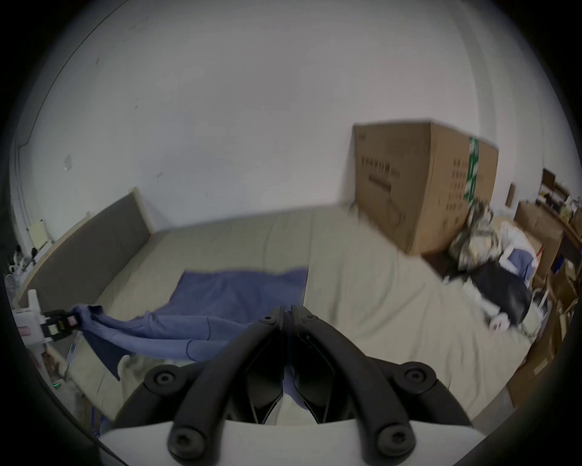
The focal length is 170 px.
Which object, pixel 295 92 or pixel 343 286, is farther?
pixel 295 92

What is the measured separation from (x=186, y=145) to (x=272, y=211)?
672 millimetres

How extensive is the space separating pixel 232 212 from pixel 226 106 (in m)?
0.65

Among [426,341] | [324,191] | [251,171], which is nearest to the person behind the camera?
[426,341]

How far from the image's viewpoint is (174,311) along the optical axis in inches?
16.95

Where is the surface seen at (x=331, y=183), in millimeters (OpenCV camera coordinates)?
(250, -315, 1031)

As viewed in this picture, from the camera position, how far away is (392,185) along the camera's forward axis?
579mm

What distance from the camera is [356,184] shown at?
3.053 ft

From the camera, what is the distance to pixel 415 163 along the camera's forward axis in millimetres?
419

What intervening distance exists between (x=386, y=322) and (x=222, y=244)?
69.5 centimetres

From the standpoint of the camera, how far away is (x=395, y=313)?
0.36 meters

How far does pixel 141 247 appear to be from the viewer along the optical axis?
0.84 meters

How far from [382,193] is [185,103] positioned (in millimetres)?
1159

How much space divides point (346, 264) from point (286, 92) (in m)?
0.91

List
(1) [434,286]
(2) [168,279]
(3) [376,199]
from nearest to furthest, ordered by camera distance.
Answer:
(1) [434,286]
(2) [168,279]
(3) [376,199]

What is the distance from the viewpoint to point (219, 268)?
1.957 feet

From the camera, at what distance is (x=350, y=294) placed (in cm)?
44.1

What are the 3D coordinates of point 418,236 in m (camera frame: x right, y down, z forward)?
(0.457, 0.009, 0.511)

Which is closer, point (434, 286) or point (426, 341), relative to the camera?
point (426, 341)

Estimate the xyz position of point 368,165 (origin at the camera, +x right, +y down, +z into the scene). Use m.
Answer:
(0.371, -0.326, 0.739)

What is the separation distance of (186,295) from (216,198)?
2.252 feet

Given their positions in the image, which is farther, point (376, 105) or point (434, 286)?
point (376, 105)

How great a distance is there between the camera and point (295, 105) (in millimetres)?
773
